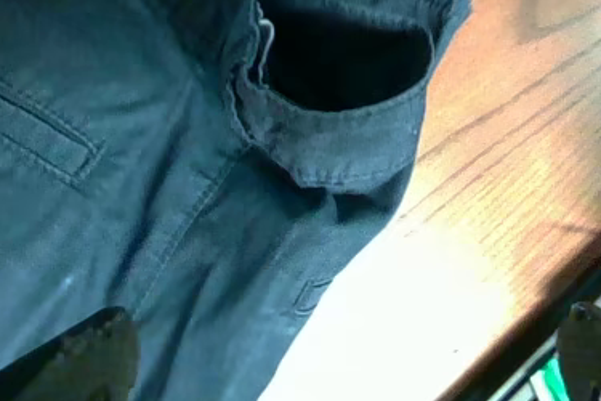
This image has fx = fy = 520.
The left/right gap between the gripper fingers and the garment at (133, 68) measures 3.4 inches to the left.
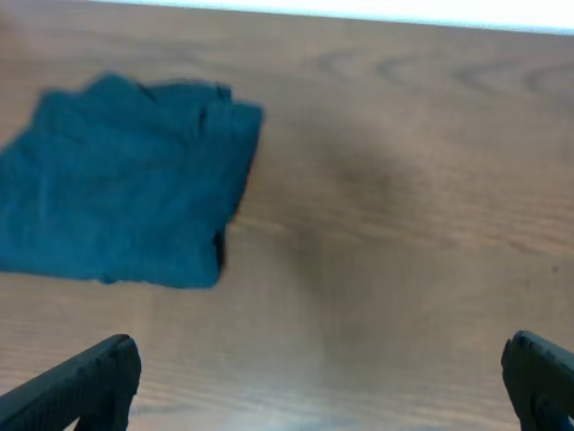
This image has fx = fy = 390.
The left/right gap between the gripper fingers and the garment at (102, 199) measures 9.0 inches to the left.
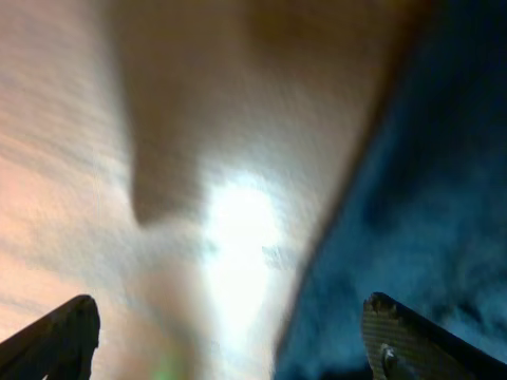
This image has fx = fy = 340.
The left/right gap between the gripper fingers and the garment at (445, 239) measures 2.9 inches to the right.
